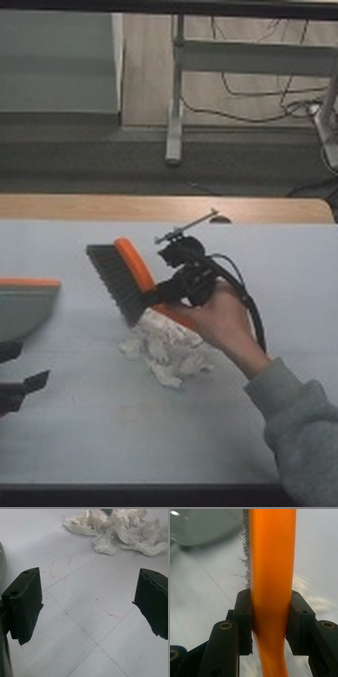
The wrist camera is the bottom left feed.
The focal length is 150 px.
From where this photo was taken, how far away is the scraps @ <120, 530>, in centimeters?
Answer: About 29.1 cm
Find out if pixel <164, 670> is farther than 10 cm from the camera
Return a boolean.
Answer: True
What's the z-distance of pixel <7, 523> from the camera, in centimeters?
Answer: About 25.5 cm
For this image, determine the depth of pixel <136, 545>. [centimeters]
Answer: About 27.0 cm
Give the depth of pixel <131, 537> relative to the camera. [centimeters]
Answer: About 28.3 cm
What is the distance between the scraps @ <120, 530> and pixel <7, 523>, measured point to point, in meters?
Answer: About 0.204 m
